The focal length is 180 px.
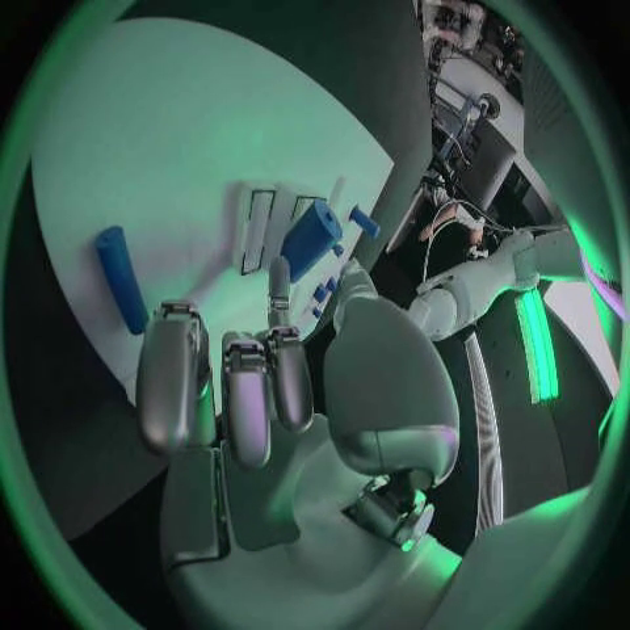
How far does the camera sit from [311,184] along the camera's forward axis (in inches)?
5.59

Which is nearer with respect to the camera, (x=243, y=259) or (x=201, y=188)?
(x=201, y=188)

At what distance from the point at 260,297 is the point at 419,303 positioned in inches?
12.17

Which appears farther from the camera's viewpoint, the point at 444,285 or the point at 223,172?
the point at 444,285

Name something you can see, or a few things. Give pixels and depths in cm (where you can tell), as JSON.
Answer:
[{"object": "blue rod", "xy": [120, 278]}, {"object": "block", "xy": [311, 236], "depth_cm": 12.0}]

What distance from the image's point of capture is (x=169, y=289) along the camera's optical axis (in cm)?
9.3

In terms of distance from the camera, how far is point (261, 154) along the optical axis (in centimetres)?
9.1

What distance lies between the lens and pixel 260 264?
0.450 feet

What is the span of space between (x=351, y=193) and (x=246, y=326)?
0.604 ft

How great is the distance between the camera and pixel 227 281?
13.5 centimetres

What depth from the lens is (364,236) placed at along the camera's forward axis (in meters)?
0.361

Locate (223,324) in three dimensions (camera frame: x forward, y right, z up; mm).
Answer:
(162, -85, -8)

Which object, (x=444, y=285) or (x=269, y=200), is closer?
(x=269, y=200)

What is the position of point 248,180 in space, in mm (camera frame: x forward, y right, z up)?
(97, -40, 69)

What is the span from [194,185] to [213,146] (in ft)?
0.063

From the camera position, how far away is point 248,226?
10.6cm

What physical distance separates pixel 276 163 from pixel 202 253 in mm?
70

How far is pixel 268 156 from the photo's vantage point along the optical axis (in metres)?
0.096
